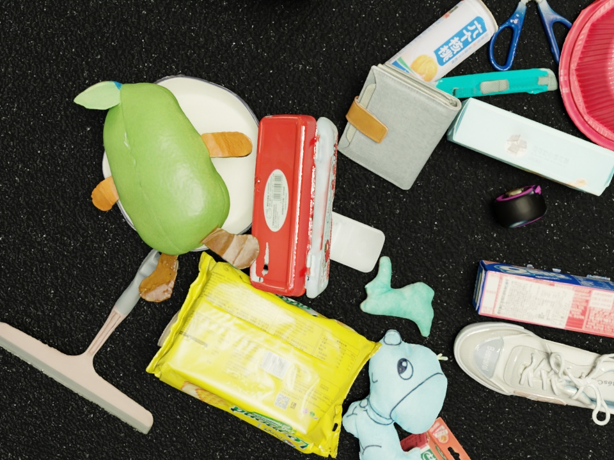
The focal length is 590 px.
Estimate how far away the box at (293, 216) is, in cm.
67.1
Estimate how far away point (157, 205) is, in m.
0.606
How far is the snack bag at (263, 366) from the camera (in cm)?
69.1
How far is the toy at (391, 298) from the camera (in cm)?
72.2
